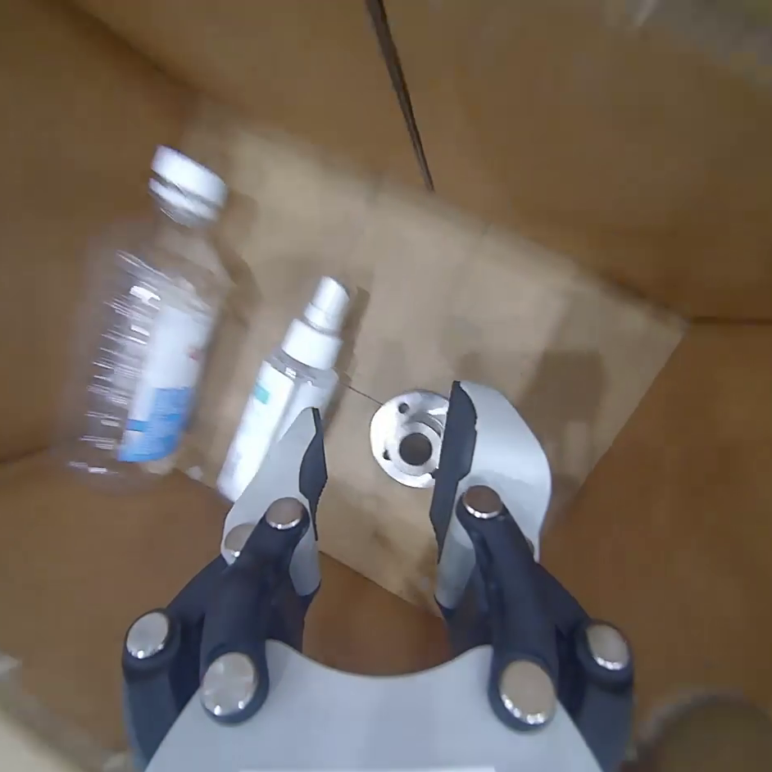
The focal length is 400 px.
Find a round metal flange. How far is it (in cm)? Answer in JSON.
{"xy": [407, 428], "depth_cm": 21.6}
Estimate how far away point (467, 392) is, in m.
0.104
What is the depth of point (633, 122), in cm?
7.1
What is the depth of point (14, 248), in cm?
16.5
